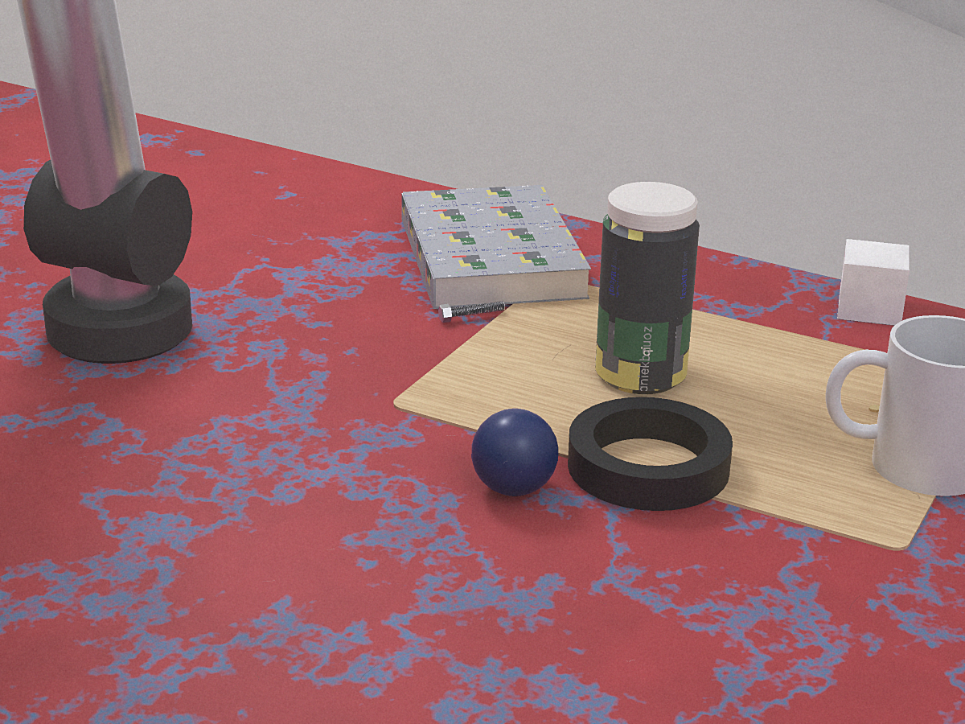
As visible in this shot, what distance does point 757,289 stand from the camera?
52.82 inches

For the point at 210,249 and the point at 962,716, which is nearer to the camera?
the point at 962,716

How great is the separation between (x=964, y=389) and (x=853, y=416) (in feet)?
0.451

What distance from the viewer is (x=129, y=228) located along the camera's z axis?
1.154 m

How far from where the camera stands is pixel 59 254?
1190 mm

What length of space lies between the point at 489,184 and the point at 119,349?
8.941 ft

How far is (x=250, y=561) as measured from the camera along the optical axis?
0.978 m

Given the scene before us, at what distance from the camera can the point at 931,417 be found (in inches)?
40.52

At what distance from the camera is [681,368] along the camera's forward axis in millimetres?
1168

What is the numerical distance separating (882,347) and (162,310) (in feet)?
1.819

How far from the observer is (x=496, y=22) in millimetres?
5142

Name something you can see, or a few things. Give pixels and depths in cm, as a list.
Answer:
- jar (646, 287): 112.4 cm

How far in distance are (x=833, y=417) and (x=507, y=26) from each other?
417.8 centimetres

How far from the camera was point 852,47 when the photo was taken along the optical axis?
4954mm

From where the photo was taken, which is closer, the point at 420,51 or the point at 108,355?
the point at 108,355

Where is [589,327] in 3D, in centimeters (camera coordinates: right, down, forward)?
(8.5, -2.8, 126.8)

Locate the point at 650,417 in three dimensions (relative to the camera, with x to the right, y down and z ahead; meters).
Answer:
(0.115, 0.038, 1.105)

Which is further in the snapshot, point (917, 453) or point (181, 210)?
point (181, 210)
